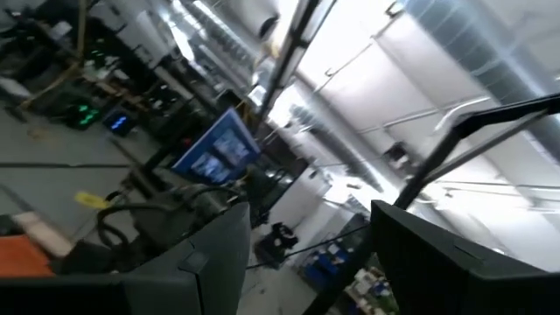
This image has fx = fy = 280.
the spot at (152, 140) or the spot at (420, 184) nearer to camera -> the spot at (420, 184)
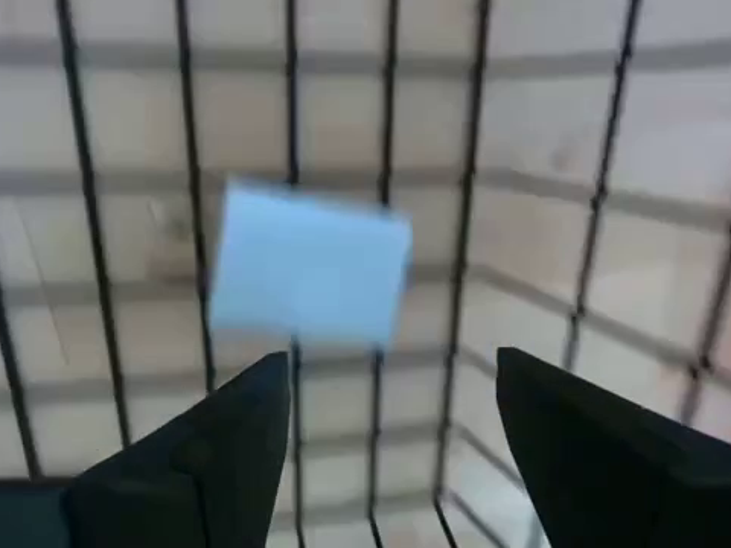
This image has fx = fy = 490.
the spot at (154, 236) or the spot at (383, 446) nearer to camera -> the spot at (154, 236)
